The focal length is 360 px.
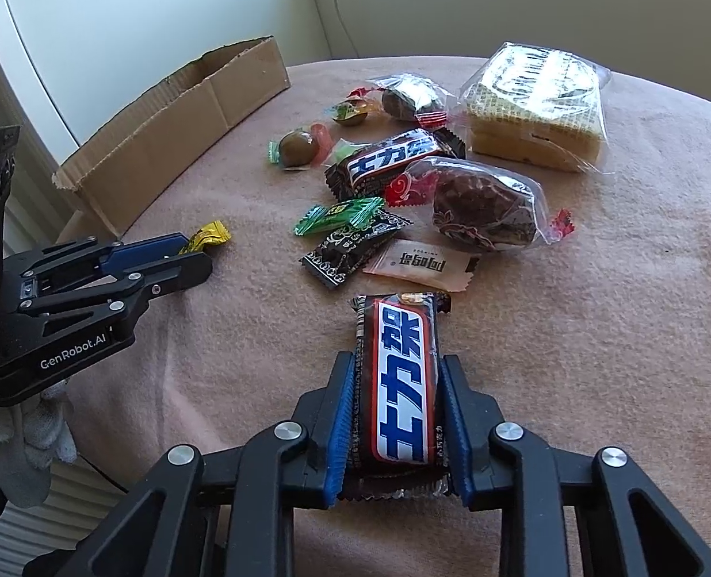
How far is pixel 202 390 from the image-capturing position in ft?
0.475

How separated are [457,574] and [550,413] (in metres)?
0.063

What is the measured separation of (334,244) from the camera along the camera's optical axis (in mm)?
164

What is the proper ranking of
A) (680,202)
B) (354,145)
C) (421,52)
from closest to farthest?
(680,202)
(354,145)
(421,52)

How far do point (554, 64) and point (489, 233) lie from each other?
0.150 metres

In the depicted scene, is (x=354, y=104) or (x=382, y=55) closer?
(x=354, y=104)

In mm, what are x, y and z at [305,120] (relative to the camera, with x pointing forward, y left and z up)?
(272, 45, 140)

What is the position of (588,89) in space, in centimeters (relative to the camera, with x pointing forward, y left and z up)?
(14.9, -13.3, 11.6)

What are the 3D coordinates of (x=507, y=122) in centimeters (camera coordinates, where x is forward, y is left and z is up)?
(16.3, -8.0, 9.0)

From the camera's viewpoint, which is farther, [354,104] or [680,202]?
[354,104]

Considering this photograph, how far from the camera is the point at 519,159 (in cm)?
17.9

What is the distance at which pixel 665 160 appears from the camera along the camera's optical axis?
0.151 meters

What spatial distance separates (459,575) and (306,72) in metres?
0.446

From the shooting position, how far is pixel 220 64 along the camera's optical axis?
14.72 inches

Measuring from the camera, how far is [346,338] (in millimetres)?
143

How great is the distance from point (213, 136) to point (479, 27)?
1.888 feet

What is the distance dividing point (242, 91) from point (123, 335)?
270 millimetres

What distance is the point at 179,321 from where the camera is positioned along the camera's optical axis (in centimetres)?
17.3

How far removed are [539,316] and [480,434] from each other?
68 millimetres

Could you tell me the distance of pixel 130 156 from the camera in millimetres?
228

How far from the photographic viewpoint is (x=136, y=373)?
16.0 cm

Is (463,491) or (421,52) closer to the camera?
(463,491)

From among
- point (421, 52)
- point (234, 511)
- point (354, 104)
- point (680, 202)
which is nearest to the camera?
point (234, 511)
